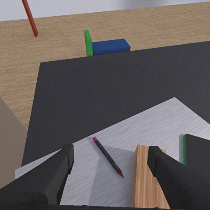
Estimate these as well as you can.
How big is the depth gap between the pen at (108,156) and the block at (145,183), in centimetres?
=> 6.6 centimeters more distance.
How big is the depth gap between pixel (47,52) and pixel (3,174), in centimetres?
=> 163.8 centimeters more distance.
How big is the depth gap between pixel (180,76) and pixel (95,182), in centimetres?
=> 26.9 centimeters more distance.
